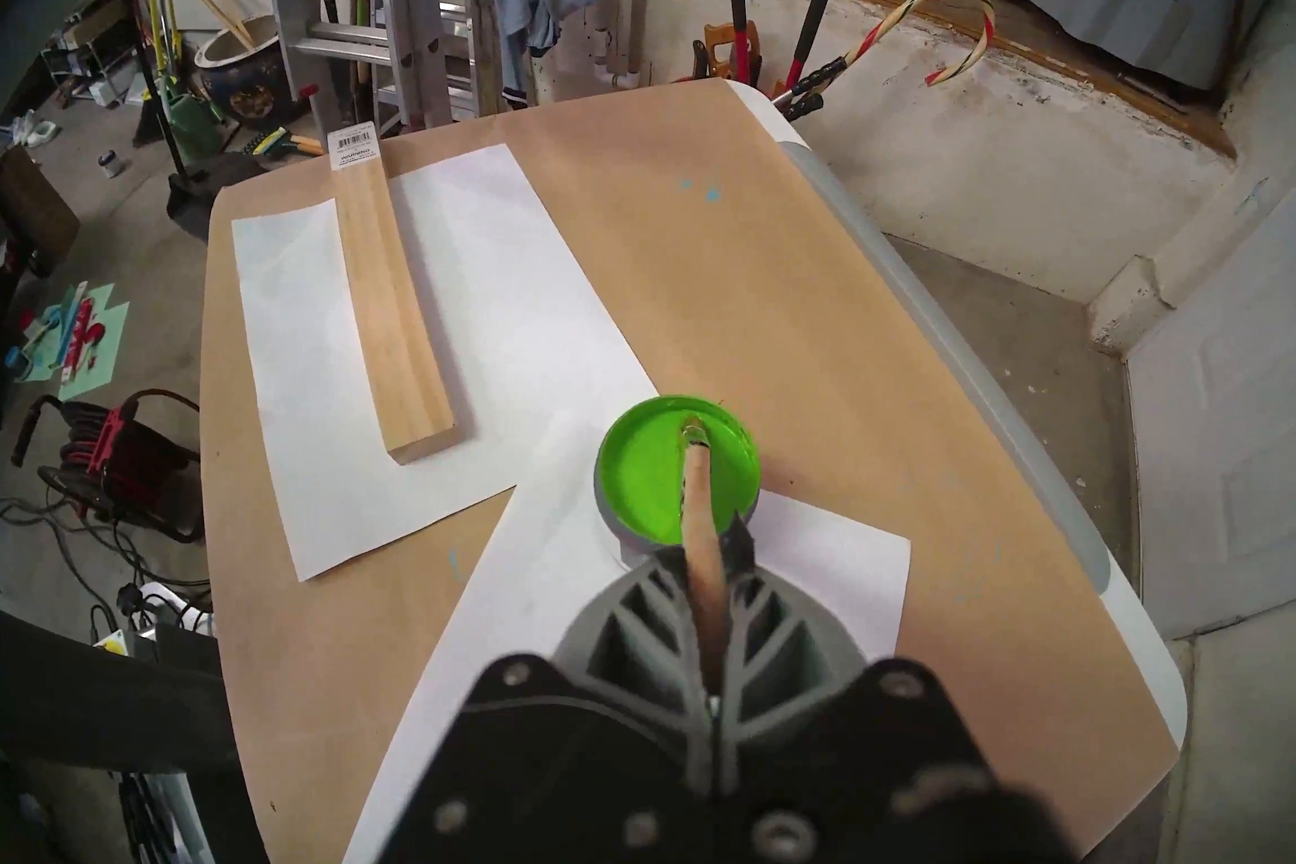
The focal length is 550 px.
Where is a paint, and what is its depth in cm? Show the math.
Location: (648, 486)
Edges: (594, 491), (755, 445)
Size in pixels = √((755 - 594)² + (491 - 445)²) = 167 px
Real size ≈ 7.1 cm
Depth = focal length × real size / size in pixels = 550 × 7.1 / 167 = 23.4 cm
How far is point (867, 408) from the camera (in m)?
0.343
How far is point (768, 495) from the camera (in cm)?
30.8
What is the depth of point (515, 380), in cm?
32.4
